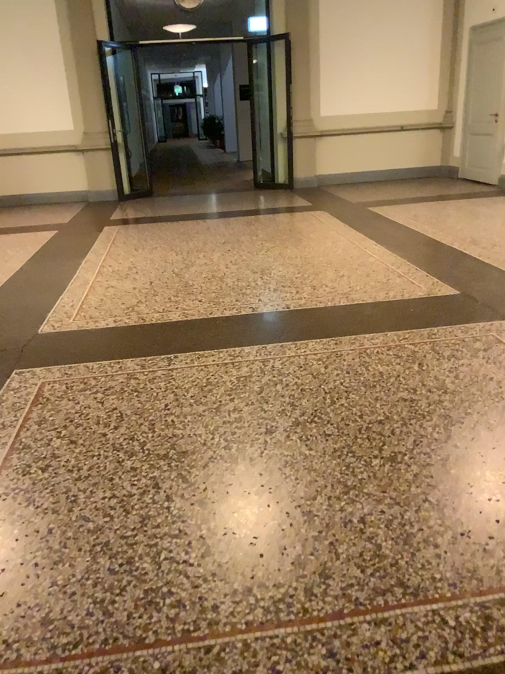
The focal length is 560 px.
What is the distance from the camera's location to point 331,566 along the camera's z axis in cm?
155

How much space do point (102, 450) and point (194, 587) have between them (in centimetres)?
81

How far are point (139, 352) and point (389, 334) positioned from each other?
138cm

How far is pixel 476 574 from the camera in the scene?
1499mm

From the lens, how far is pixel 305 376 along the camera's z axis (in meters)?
2.67

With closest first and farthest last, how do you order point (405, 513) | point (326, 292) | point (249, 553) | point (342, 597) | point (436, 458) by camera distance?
1. point (342, 597)
2. point (249, 553)
3. point (405, 513)
4. point (436, 458)
5. point (326, 292)

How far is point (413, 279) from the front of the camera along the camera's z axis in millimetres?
4047

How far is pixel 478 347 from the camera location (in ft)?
9.31

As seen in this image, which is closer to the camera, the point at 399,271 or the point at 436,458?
the point at 436,458

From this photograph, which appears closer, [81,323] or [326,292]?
[81,323]

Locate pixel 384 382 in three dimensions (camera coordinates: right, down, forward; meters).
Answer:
(0.61, 0.24, 2.57)

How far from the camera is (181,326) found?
3.36m

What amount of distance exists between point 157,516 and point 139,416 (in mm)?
683

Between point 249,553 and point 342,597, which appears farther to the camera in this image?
point 249,553

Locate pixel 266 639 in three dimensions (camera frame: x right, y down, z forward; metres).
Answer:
(0.03, 0.75, 1.36)

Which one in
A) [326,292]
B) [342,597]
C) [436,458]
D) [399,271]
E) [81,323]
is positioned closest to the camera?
[342,597]

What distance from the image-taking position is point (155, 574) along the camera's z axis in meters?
1.56

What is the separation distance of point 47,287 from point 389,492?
3.31m

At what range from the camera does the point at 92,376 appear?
2791 millimetres

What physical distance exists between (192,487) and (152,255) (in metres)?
3.27

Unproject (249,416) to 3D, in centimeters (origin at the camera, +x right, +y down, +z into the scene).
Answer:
(-1, 36, 235)

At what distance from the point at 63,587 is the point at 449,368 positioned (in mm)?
1903

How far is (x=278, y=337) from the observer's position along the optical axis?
10.3 ft
